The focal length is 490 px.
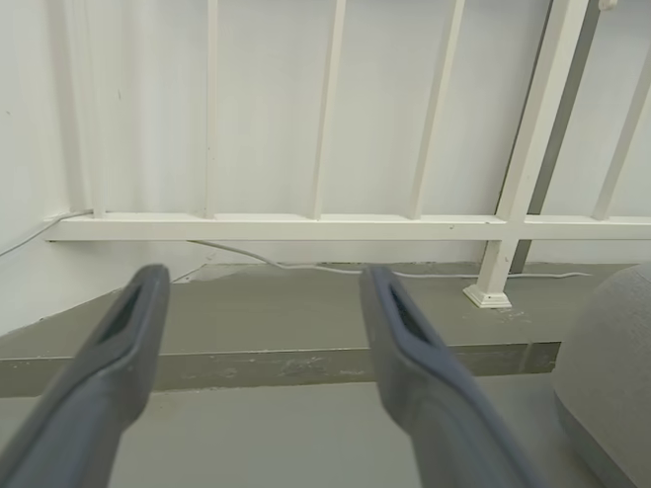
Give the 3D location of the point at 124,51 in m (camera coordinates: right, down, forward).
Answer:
(-0.336, -0.327, 0.773)

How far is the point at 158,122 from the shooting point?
2.903 feet

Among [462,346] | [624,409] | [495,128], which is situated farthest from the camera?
[495,128]

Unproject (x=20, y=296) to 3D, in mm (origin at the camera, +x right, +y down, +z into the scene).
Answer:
(-508, 88, 731)

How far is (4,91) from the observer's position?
615mm

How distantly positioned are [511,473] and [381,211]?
111.4cm

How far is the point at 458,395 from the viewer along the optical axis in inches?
3.09

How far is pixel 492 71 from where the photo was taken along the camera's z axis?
109.4cm

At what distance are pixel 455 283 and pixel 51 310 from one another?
82.4cm

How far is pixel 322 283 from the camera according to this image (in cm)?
103.2

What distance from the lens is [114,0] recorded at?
729 millimetres

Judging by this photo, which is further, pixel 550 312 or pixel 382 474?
pixel 550 312

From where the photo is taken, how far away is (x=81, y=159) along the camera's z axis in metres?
0.733

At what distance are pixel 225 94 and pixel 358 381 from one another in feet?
2.011

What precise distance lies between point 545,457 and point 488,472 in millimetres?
803

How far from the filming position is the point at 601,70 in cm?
108.4

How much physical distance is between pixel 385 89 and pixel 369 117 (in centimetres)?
6.4

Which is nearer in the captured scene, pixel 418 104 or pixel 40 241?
pixel 40 241

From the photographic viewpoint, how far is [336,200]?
1.130m

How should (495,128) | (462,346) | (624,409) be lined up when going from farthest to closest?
1. (495,128)
2. (462,346)
3. (624,409)

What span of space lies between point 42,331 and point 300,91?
0.684 metres

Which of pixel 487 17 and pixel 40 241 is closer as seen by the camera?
pixel 40 241

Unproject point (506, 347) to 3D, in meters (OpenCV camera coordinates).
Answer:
(0.318, 0.184, 0.911)
